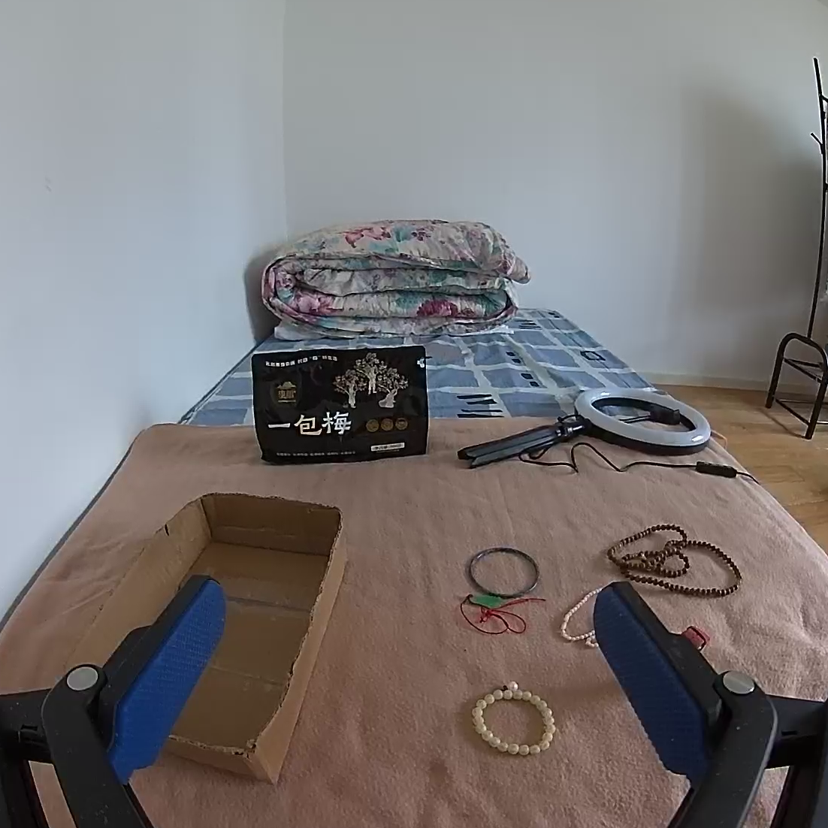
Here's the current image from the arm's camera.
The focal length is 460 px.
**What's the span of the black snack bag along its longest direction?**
234 mm

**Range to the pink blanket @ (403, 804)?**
234 mm

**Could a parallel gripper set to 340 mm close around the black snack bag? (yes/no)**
yes

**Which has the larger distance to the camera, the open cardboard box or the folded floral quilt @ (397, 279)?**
the folded floral quilt

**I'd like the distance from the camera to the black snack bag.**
603 mm

